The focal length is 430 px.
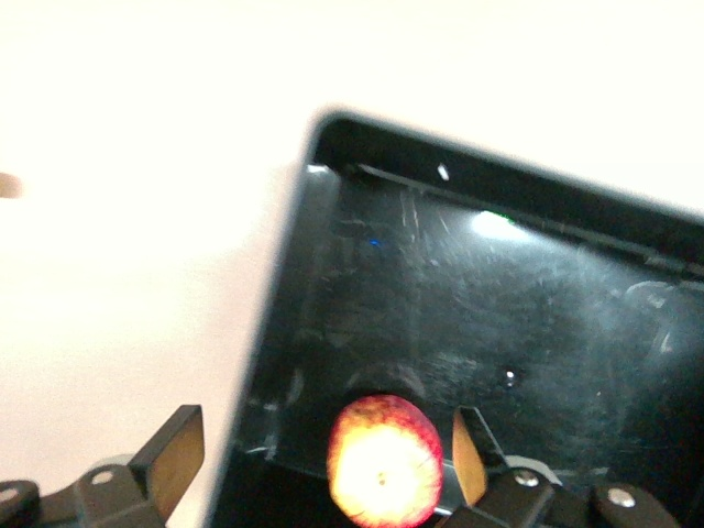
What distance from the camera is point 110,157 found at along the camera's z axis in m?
0.297

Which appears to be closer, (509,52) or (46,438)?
(509,52)

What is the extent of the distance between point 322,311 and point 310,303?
1.0 centimetres

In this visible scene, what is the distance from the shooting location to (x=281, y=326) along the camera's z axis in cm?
23.4

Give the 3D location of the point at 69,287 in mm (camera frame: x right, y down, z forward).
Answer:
(-208, 14, 308)

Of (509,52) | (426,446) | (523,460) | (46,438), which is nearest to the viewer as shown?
(426,446)

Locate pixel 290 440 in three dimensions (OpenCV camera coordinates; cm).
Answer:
(-4.7, 12.5, 30.9)

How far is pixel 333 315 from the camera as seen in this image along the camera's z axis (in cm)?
29.8

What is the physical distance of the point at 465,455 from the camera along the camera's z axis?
0.438 feet

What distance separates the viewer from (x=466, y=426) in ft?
0.439

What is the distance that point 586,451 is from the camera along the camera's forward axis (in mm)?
296

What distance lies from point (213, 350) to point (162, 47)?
213mm

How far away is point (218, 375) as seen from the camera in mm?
308

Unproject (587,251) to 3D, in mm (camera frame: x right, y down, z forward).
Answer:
(156, -12, 284)

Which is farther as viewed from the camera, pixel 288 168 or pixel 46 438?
pixel 46 438

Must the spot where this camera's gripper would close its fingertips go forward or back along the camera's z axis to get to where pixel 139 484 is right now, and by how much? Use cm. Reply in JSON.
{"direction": "back", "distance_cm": 5.5}

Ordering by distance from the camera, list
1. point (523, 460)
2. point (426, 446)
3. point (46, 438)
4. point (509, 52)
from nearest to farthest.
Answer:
1. point (426, 446)
2. point (509, 52)
3. point (523, 460)
4. point (46, 438)

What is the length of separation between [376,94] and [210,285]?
0.175 m

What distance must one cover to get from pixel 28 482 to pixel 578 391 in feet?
0.993

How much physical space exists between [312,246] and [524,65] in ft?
0.600

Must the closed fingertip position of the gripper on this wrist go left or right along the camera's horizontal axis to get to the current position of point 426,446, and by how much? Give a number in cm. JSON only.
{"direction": "right", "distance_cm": 5.1}

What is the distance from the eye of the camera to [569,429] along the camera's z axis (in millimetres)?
295

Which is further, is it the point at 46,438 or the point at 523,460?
the point at 46,438

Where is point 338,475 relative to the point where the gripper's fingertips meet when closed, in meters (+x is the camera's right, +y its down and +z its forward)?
(0.000, 0.057, 0.079)

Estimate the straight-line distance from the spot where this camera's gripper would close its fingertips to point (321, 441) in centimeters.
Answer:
15.7

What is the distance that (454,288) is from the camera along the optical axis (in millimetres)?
291
